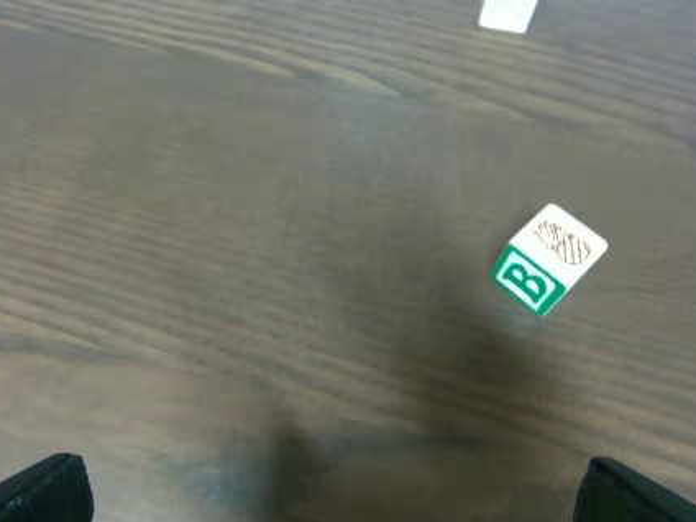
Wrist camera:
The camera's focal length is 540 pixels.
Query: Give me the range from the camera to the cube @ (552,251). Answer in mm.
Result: Its depth is about 217 mm.
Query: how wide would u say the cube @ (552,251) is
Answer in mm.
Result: About 41 mm across.
